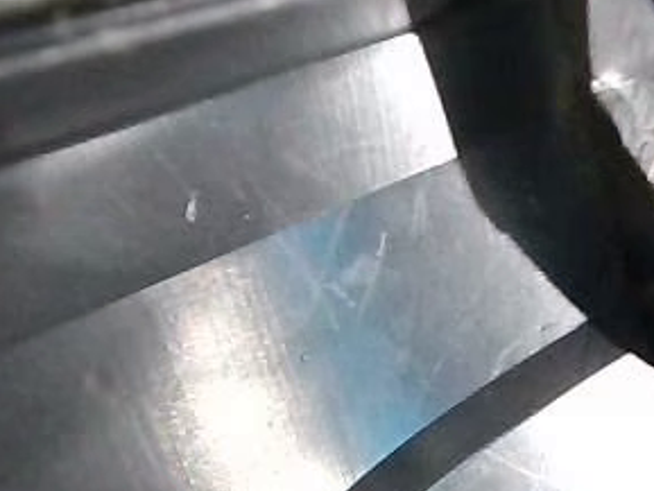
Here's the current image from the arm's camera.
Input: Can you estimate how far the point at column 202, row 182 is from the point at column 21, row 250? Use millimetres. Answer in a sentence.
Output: A string stretched from the point at column 21, row 250 to the point at column 202, row 182 would measure 20 millimetres.
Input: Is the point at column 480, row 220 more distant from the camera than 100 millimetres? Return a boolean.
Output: false
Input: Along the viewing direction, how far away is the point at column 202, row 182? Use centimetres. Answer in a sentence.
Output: The z-distance from the camera to the point at column 202, row 182 is 8.2 centimetres.
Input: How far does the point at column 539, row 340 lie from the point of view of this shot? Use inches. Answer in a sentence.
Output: The camera is separated from the point at column 539, row 340 by 3.8 inches.
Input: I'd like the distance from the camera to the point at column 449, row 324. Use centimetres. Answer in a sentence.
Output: From the viewpoint of this photo, the point at column 449, row 324 is 9.4 centimetres away.
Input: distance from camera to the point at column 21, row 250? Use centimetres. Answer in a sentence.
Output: The depth of the point at column 21, row 250 is 8.2 centimetres.
